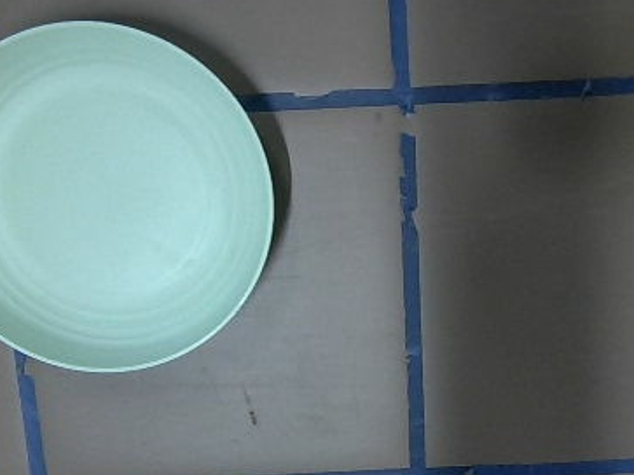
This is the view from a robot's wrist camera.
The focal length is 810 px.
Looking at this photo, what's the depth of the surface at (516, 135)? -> The camera is separated from the surface at (516, 135) by 469mm.
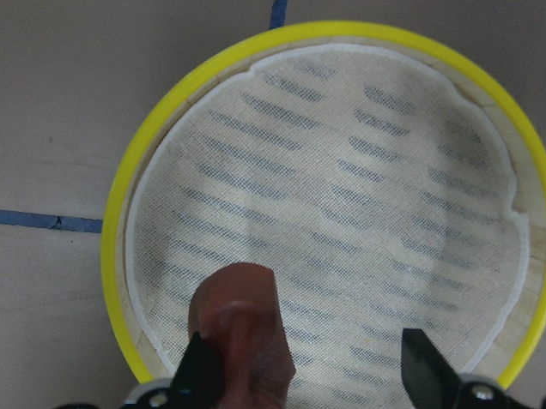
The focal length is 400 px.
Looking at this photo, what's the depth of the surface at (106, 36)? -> The camera is separated from the surface at (106, 36) by 271mm.
